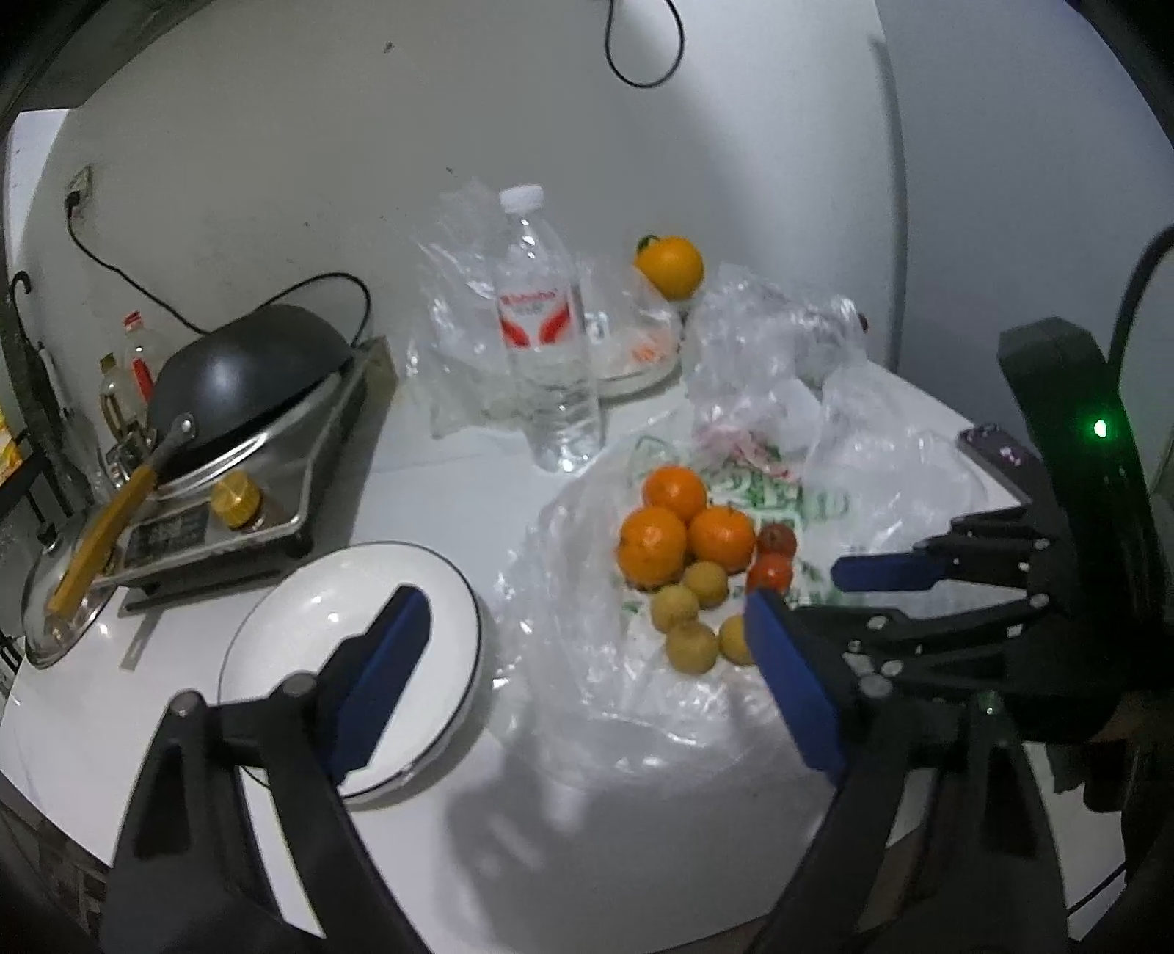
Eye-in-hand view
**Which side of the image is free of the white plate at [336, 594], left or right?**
Right.

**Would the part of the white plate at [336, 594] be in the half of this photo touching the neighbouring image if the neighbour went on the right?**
No.

